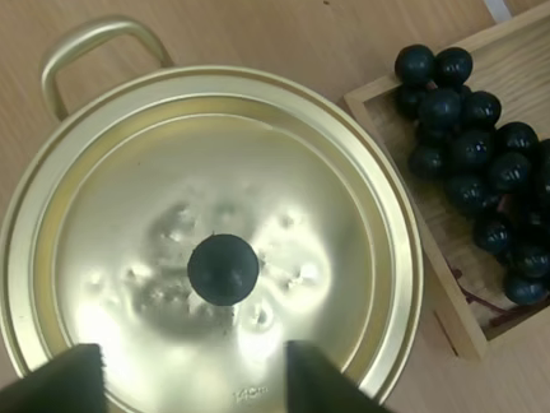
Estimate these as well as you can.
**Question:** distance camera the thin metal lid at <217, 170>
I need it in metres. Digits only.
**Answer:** 0.207

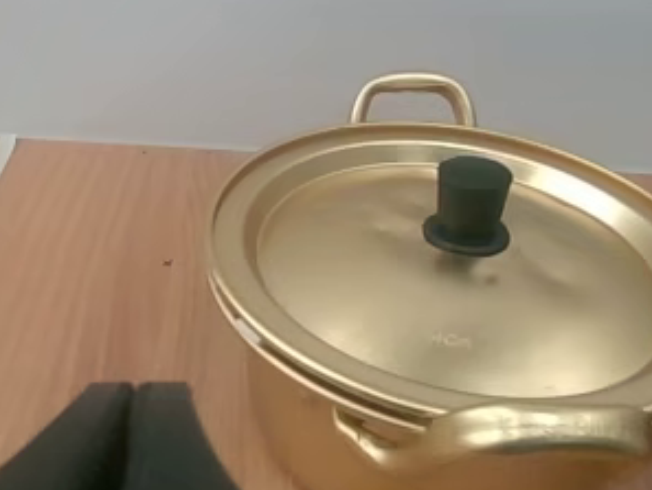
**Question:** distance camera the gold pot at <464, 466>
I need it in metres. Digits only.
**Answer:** 0.216

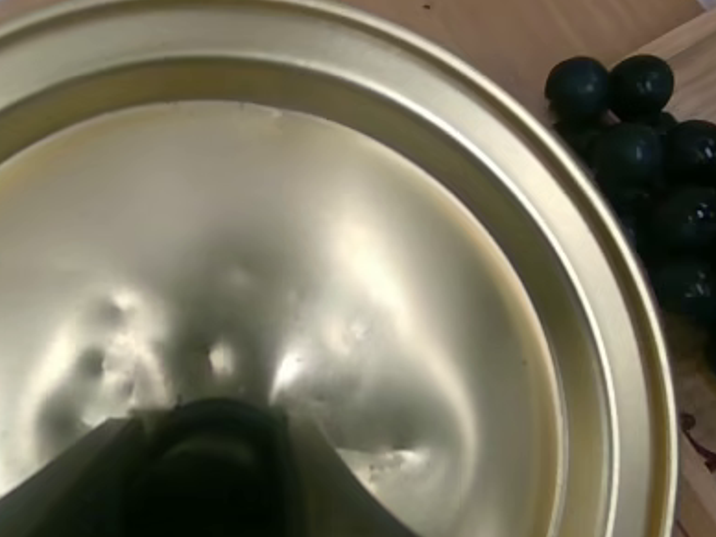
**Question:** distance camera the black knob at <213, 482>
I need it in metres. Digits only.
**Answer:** 0.110

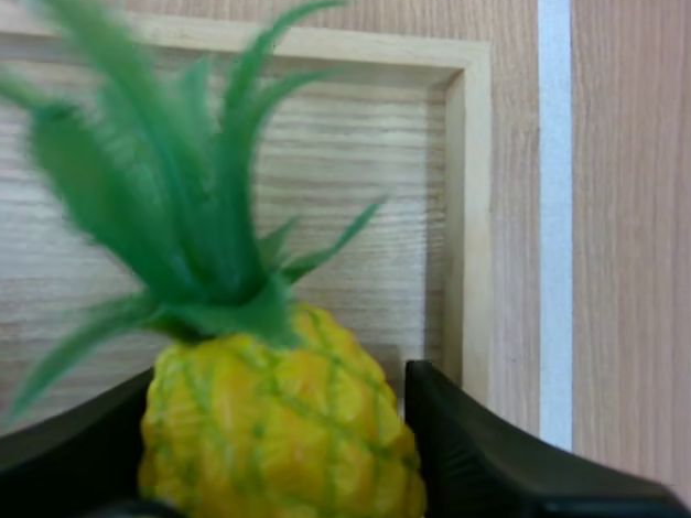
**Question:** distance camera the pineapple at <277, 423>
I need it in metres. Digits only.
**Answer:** 0.077

